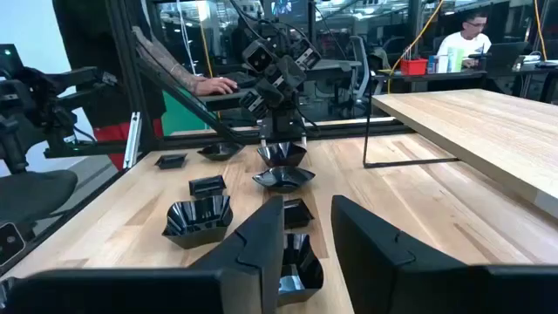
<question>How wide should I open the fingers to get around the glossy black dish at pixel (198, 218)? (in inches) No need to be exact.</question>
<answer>3 inches</answer>
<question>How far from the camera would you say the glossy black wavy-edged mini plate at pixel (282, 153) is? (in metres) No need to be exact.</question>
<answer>0.60 metres</answer>
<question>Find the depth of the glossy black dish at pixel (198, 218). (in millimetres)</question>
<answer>408 millimetres</answer>
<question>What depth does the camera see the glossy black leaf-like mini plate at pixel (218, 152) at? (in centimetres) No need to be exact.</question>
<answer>67 centimetres</answer>
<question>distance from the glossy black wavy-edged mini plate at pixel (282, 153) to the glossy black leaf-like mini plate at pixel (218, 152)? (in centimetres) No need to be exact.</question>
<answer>17 centimetres</answer>
